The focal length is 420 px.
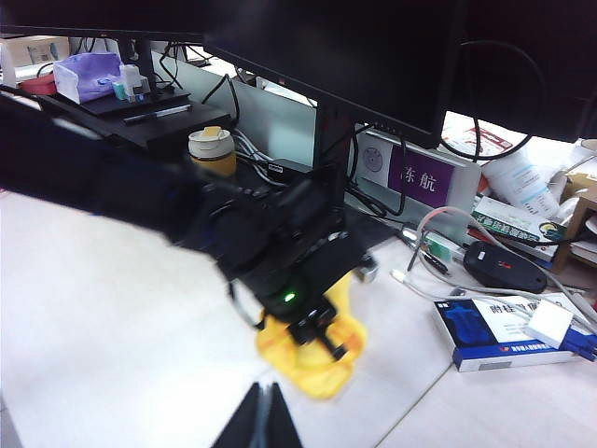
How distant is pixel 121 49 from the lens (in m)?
0.98

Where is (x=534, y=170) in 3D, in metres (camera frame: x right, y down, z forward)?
(0.364, -0.083, 0.675)

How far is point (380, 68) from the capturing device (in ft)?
1.54

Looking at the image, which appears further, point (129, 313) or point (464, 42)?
point (464, 42)

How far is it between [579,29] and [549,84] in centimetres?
7.5

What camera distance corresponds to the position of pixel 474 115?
0.69 meters

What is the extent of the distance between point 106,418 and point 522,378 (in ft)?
1.53

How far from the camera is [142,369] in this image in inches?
19.99

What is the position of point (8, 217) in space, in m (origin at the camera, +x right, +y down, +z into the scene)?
(-0.543, -0.009, 0.783)

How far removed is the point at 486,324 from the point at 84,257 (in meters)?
0.61

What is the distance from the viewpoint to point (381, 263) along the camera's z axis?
674 mm

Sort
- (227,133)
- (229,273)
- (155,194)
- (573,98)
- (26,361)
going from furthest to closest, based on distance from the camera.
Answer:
(227,133) > (573,98) > (26,361) > (229,273) > (155,194)

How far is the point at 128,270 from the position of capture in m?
0.66

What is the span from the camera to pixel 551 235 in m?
0.62

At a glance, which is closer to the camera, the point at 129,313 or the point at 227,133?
the point at 129,313

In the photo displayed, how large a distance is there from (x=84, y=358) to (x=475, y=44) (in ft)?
2.24

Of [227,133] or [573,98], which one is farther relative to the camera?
[227,133]

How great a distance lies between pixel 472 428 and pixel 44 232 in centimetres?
72.3

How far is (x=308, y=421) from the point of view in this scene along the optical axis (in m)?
0.45

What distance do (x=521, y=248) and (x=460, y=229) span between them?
0.294 ft

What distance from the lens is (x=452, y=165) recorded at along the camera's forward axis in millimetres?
616

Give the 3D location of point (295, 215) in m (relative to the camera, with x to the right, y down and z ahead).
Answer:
(-0.008, -0.007, 0.395)

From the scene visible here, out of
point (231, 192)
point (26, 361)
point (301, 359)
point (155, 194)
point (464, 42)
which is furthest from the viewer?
point (464, 42)
